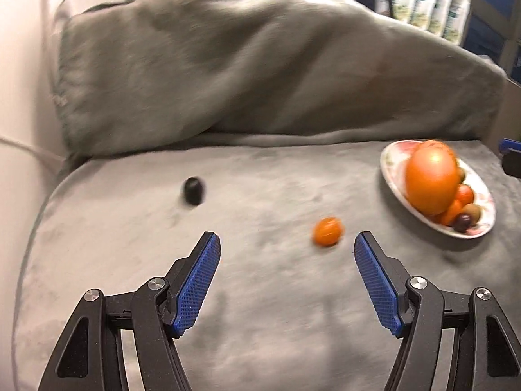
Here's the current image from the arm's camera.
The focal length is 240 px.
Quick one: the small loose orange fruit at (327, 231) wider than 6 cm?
No
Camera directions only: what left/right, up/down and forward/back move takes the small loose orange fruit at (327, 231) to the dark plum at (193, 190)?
Left 12.8 cm, then up 3.5 cm, then forward 1.8 cm
